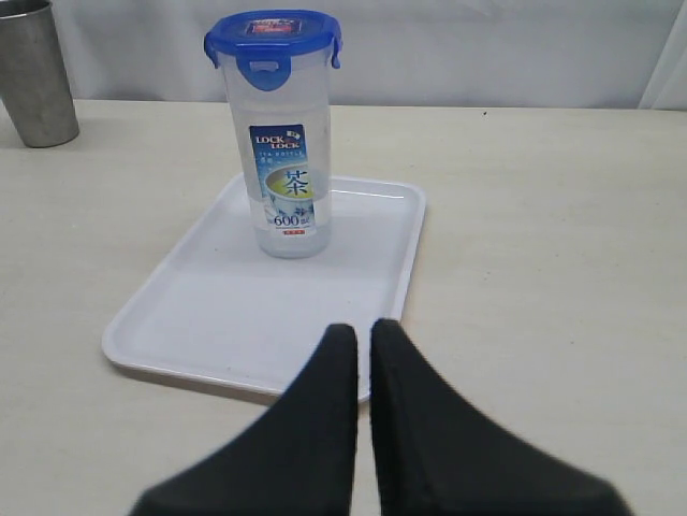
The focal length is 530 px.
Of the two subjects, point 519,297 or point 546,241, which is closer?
point 519,297

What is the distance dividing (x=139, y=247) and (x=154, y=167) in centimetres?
15.2

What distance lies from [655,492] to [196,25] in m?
0.682

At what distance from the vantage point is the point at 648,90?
2.253 feet

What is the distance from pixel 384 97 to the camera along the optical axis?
2.404 ft

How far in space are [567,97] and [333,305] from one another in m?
0.491

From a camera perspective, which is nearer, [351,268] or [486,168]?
[351,268]

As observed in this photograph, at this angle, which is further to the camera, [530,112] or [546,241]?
[530,112]

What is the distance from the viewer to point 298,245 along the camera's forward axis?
44.3 centimetres

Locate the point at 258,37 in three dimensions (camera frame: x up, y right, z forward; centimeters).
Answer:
(12.4, -5.2, 32.9)

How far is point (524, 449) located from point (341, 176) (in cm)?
48.9

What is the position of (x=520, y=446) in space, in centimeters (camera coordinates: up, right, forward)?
(-2.6, 2.2, 6.7)

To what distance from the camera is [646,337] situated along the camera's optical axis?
375 millimetres

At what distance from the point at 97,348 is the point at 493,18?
0.575 meters

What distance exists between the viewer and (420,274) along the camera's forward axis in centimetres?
43.2

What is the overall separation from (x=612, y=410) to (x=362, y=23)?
534 mm

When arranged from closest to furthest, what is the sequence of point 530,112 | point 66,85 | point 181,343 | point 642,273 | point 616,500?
point 616,500 → point 181,343 → point 642,273 → point 66,85 → point 530,112

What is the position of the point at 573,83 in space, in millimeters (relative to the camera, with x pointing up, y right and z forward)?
(201, 301, 695)

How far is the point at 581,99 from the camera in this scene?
2.316ft

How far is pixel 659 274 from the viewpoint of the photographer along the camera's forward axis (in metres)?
0.430

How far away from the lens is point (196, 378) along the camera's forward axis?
0.341 meters

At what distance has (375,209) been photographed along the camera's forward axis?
512 millimetres

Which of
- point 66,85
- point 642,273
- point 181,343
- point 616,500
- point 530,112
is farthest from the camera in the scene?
point 530,112
